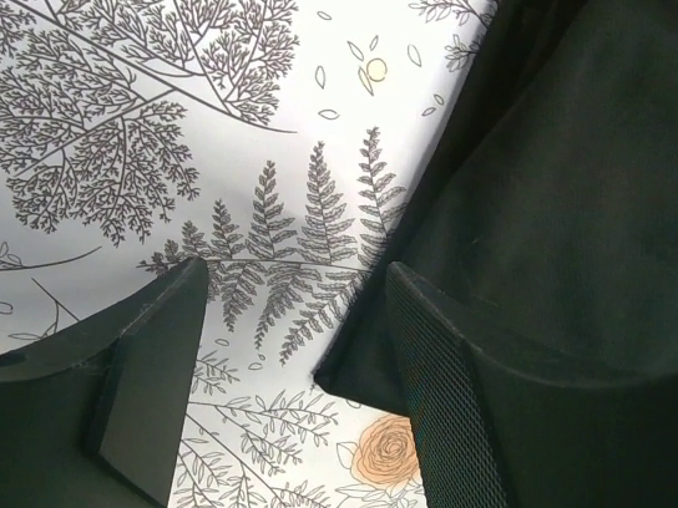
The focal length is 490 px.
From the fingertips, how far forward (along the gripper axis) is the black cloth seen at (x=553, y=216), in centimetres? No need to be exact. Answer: ~3 centimetres
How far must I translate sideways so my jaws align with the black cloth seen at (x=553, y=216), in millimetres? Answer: 91 millimetres to the right
